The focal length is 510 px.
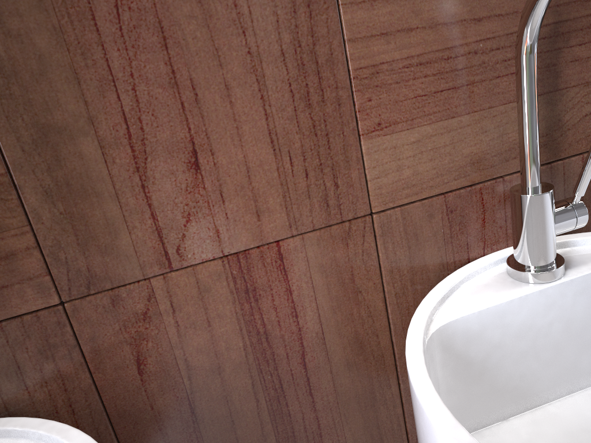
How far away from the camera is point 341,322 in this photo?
0.56 m

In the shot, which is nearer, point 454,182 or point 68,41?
point 68,41

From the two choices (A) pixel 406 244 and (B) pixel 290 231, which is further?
(A) pixel 406 244

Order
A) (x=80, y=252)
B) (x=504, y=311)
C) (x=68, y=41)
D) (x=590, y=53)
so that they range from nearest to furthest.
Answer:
(x=68, y=41), (x=80, y=252), (x=504, y=311), (x=590, y=53)

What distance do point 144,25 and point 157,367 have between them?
0.33 meters

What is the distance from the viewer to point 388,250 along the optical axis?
1.81ft

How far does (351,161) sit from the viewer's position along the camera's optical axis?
0.51 metres

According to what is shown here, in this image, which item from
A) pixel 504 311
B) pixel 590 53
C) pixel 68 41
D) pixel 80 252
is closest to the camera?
pixel 68 41

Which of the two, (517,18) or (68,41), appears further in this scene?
(517,18)

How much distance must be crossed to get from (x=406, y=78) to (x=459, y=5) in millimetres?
86

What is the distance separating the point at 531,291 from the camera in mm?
517

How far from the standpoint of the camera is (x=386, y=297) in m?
0.57

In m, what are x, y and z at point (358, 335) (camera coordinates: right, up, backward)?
(0.07, -0.13, -0.57)

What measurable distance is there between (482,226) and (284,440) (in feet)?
1.09

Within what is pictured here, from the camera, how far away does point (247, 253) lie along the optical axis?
0.51 meters

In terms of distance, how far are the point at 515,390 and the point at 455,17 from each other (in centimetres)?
39

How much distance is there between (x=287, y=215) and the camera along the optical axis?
0.51 meters

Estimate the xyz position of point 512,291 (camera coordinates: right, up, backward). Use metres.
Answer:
(0.22, -0.07, -0.52)

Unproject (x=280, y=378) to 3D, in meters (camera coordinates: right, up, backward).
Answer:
(-0.02, -0.17, -0.56)

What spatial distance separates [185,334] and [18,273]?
0.54 ft

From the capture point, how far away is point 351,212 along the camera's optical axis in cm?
53

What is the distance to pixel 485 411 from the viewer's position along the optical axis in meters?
0.54

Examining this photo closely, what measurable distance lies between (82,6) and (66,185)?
150 millimetres
